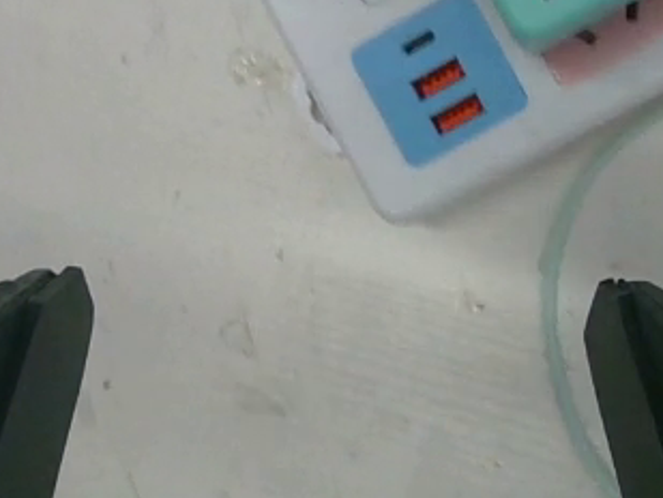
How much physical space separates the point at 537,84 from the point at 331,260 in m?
0.085

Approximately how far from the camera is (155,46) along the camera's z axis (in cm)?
28.1

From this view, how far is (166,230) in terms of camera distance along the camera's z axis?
0.949 feet

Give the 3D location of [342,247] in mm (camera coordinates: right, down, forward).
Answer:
(3, -1, 275)

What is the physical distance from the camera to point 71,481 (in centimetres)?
31.2

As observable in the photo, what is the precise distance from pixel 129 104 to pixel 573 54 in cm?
13.7

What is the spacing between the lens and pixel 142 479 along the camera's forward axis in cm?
30.5

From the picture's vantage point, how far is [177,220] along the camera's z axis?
0.944 feet

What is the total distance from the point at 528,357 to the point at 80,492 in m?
0.153

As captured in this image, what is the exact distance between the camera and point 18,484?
12.5 centimetres

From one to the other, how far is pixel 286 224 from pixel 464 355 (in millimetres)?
64

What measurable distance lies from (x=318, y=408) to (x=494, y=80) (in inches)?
4.55

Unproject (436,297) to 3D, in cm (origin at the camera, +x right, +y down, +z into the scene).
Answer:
(3.0, 1.3, 27.0)

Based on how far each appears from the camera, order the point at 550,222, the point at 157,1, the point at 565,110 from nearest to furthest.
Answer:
the point at 565,110 < the point at 550,222 < the point at 157,1

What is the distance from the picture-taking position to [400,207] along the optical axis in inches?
9.32

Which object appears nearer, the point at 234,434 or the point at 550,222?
the point at 550,222

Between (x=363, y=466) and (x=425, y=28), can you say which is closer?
(x=425, y=28)

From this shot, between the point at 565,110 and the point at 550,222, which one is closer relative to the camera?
the point at 565,110

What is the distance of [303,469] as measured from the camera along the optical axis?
28.9cm

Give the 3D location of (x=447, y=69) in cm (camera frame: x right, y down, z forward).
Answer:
(2.9, -4.5, 22.9)

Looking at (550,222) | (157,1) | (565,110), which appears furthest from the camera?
(157,1)

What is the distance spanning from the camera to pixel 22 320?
12.4 cm
